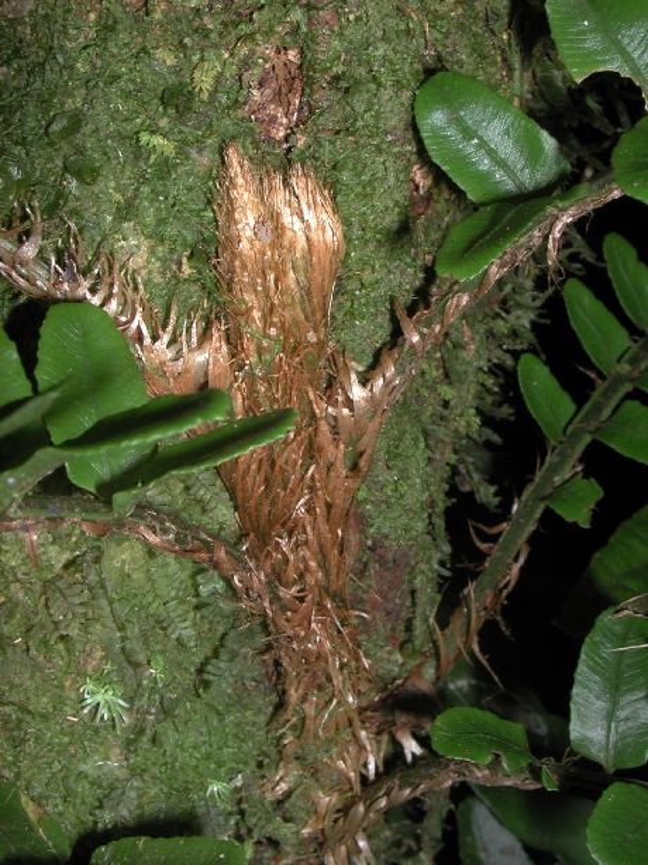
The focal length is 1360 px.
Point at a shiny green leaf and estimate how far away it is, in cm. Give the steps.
Position in the image: (89, 385)
Endpoints: (75, 303), (104, 482)
Apparent span = sqrt((104 - 75)**2 + (482 - 303)**2) = 181 px
Actual span ~ 4.4 cm
Distance from the camera = focal length * actual span / apparent span = 1360 * 4.4 / 181 = 33.1 cm
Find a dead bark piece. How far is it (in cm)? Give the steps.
Position in the image: (278, 95)
Endpoints: (269, 140), (285, 47)
Apparent span = sqrt((285 - 269)**2 + (140 - 47)**2) = 94 px
Actual span ~ 2.7 cm
Distance from the camera = focal length * actual span / apparent span = 1360 * 2.7 / 94 = 39.1 cm
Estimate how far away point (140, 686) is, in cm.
39.6
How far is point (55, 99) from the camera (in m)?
0.376
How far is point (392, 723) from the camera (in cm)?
43.6
